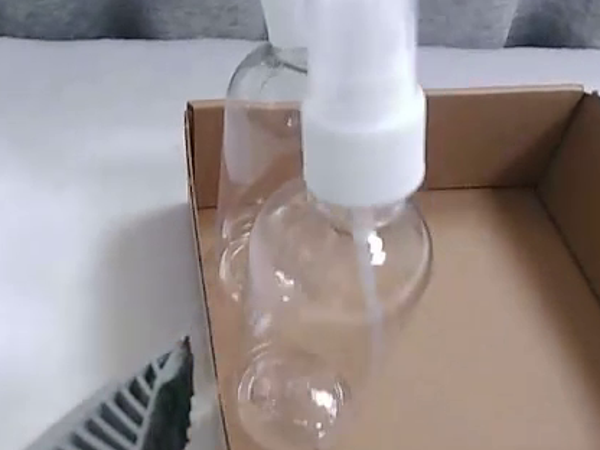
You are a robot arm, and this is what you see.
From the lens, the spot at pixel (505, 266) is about 27 centimeters away.
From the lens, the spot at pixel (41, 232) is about 26 centimeters away.
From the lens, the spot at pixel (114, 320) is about 23 centimeters away.
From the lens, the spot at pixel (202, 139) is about 25 centimeters away.
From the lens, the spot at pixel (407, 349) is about 24 centimeters away.
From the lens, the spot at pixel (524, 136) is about 29 centimeters away.
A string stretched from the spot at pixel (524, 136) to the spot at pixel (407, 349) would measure 11 centimeters.
